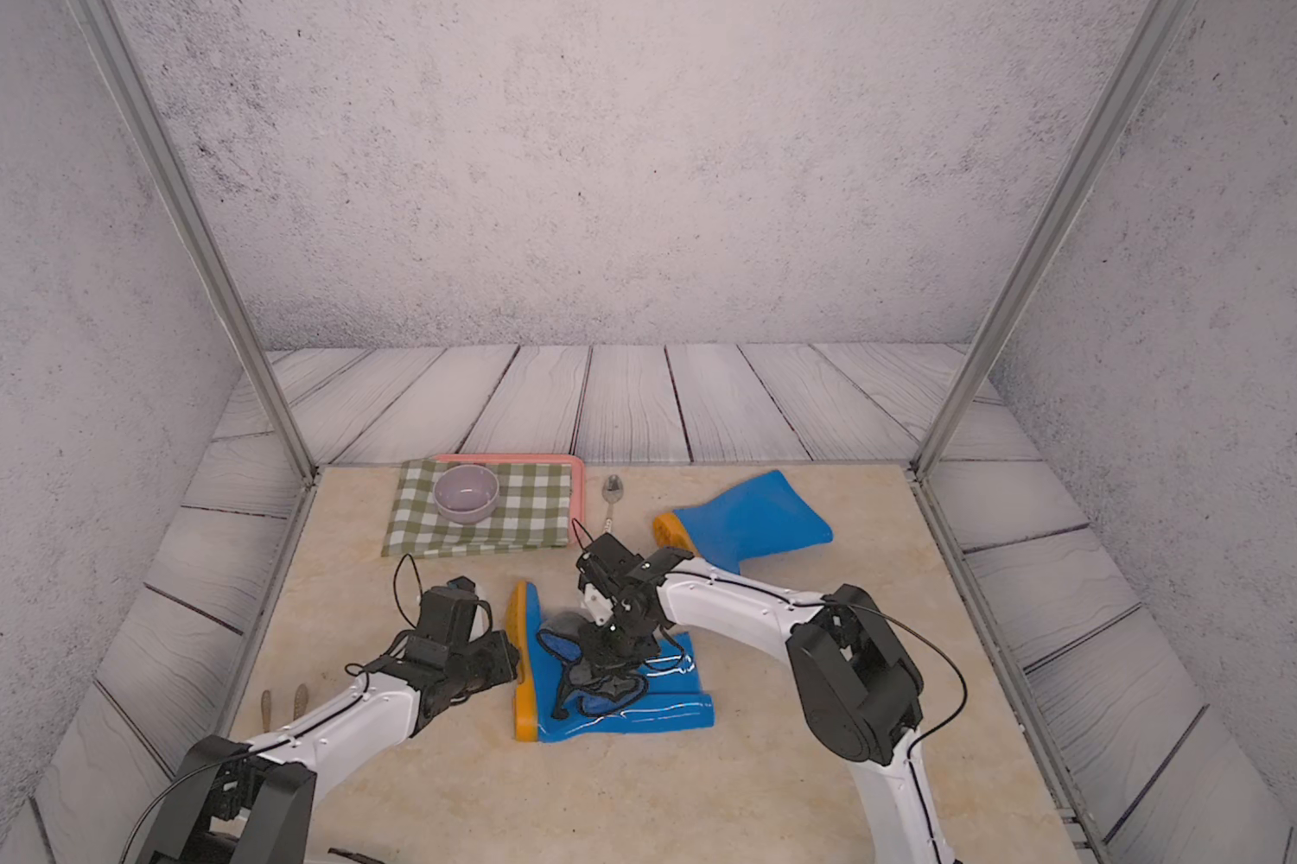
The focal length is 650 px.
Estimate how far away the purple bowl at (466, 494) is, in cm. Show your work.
Edge pixels: (433, 488), (499, 499)
Real span ~ 11.8 cm
Apparent span = sqrt((499 - 433)**2 + (499 - 488)**2) = 67 px
Depth = focal length * real span / apparent span = 650 * 11.8 / 67 = 114.5 cm
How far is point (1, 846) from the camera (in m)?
0.614
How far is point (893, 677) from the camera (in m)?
0.567
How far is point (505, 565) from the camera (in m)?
1.088
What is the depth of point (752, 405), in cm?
117.7
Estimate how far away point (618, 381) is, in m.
1.135
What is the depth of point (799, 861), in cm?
79.9
